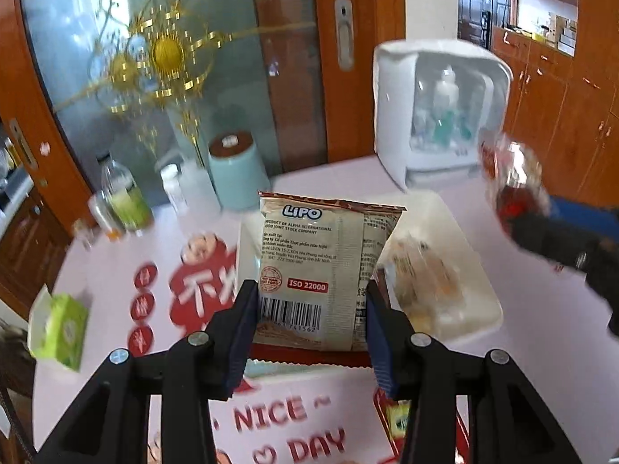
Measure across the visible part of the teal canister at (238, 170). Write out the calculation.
True size ~ 10.0 cm
Edge pixels: (212, 179), (263, 163)
Size in the image = sqrt((263 - 212)**2 + (179 - 163)**2) = 53 px
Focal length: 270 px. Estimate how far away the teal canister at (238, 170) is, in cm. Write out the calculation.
Distance from the camera = focal length * true size / size in the image = 270 * 10.0 / 53 = 50.9 cm
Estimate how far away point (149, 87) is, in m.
0.434
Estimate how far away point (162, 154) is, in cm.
54.7
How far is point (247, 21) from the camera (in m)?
0.411
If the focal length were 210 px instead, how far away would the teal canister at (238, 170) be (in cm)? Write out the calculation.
Distance from the camera = focal length * true size / size in the image = 210 * 10.0 / 53 = 39.6 cm
